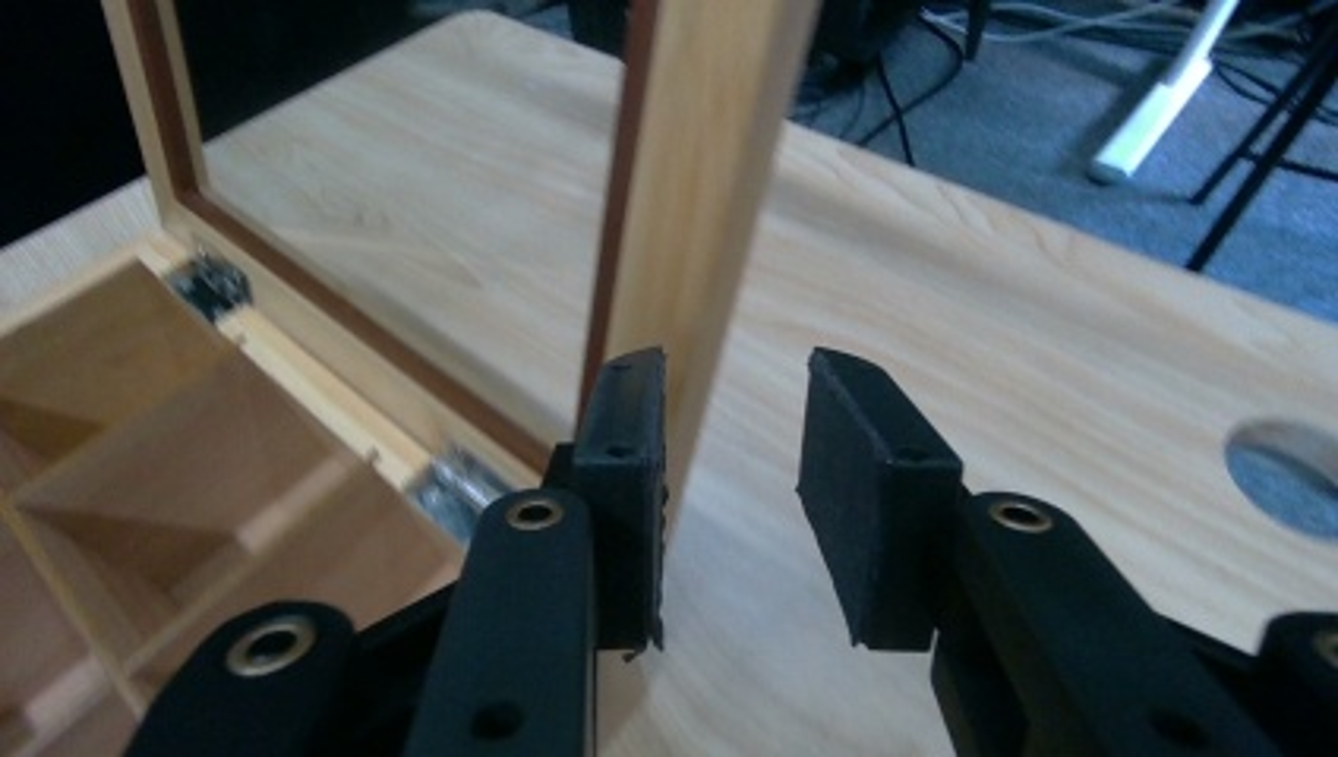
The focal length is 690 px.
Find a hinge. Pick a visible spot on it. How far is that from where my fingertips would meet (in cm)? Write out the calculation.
Where the fingertips would meet: at (722, 418), depth ≈ 11.2 cm
Hinge: at (209, 285), depth ≈ 22.7 cm
Ahead = object depth - fingertip depth = 22.7 - 11.2 = 11.5 cm
Right of the fingertips ≈ -16.2 cm
Down from the fingertips ≈ -3.7 cm
Distance = √(ahead² + right² + down²) = √(11.5² + (-16.2)² + (-3.7)²) = 20.2 cm
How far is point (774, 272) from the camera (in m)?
0.319
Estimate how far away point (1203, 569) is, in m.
0.223
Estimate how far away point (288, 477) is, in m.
0.251
